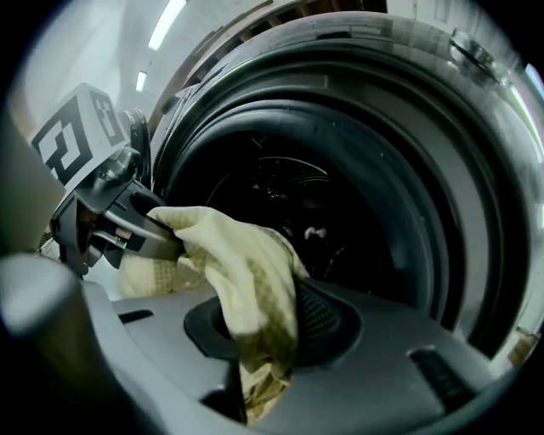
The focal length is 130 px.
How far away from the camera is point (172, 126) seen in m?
0.439

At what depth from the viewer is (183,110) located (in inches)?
16.66

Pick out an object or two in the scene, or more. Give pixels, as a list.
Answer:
- cloth (241, 272)
- rubber seal (400, 196)
